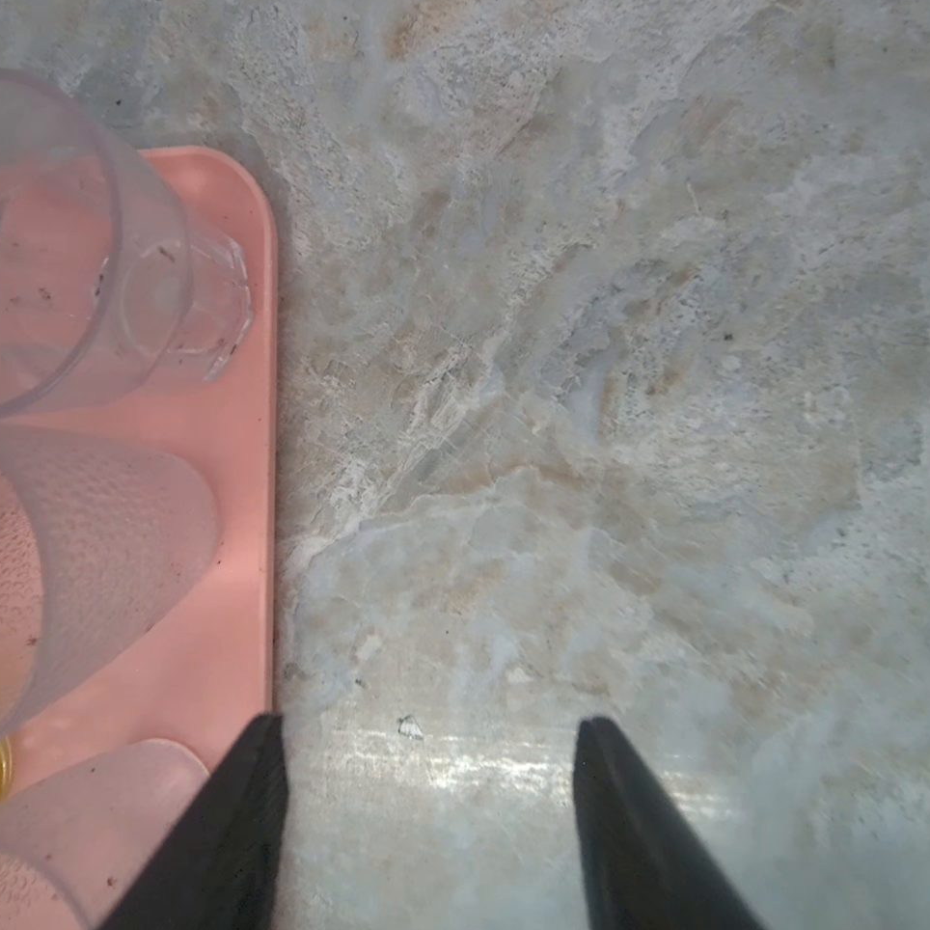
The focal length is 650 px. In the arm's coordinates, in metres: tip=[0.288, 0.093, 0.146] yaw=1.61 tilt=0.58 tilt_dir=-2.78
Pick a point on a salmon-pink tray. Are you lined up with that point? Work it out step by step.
Salmon-pink tray: pixel (186, 687)
Spot straight below the gripper: (501, 569)
Offset right in the image ≈ -0.118 m
Offset up in the image ≈ -0.044 m
Image right, in the arm's axes = (cos(yaw), sin(yaw)) = (cos(1.61), sin(1.61)) = (-0.039, 0.999)
Image up, in the arm's axes = (-sin(yaw), cos(yaw)) = (-0.999, -0.039)
Move = offset right × image right + offset up × image up = -0.118 × (-0.039, 0.999) + (-0.044) × (-0.999, -0.039) = (0.049, -0.116) m
Target = tip + move = (0.288, 0.093) + (0.049, -0.116) = (0.337, -0.023) m
Length of the move = √(0.049² + (-0.116)²) = 0.126 m
Lined up (within 0.02 m)? 0.126 ≥ 0.02, so no
